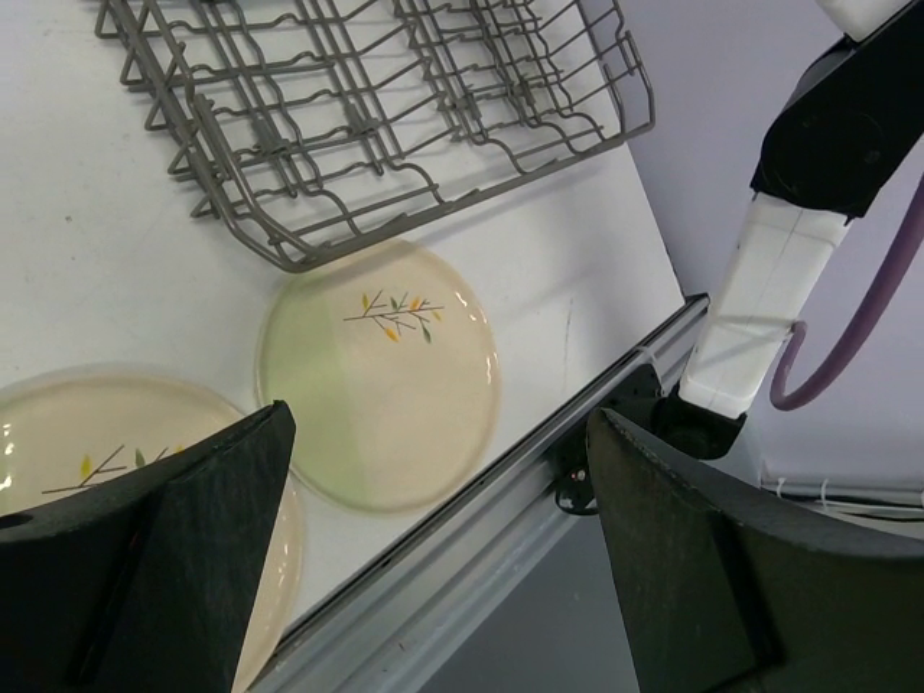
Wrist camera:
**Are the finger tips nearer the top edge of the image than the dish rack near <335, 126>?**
No.

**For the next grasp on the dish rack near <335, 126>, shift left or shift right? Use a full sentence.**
In this image, the dish rack near <335, 126> sits on the gripper's left.

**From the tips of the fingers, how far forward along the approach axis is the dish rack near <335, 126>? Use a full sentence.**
Looking down the gripper's axis, the fingertips are behind the dish rack near <335, 126> by 32.7 cm.

